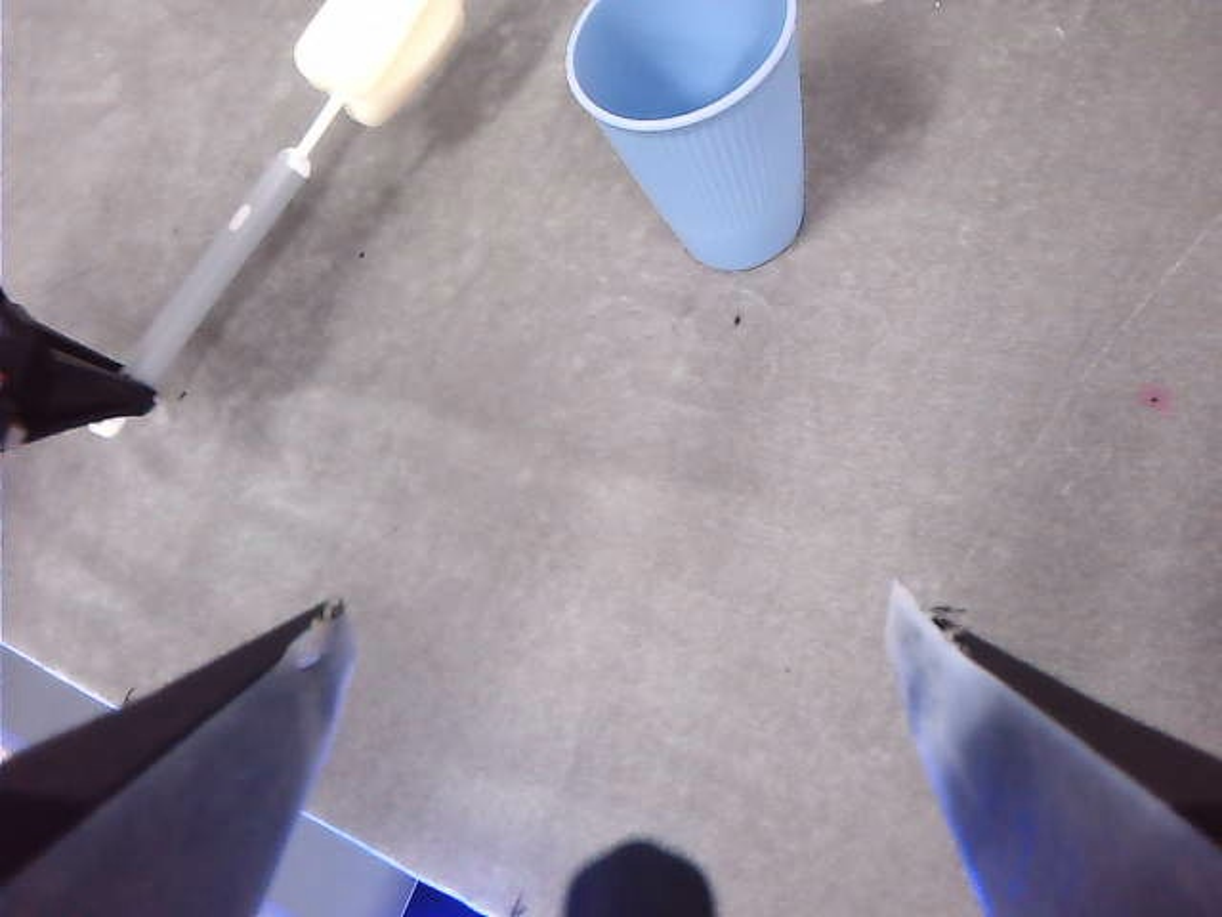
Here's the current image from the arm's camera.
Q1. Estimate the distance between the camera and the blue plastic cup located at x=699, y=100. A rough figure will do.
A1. 36 cm

